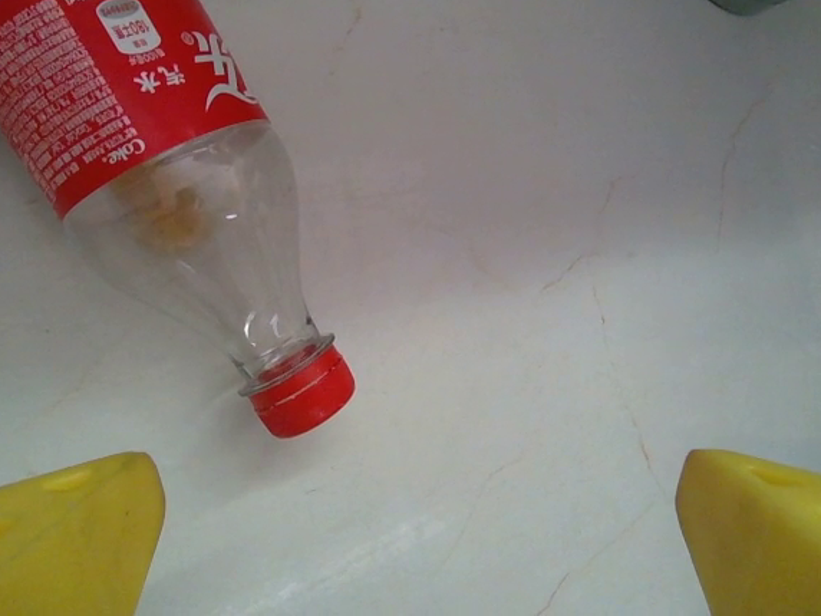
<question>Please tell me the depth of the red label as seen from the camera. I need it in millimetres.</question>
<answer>126 millimetres</answer>
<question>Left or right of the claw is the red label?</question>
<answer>left</answer>
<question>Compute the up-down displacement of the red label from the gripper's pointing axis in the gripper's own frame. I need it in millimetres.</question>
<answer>59 millimetres up</answer>
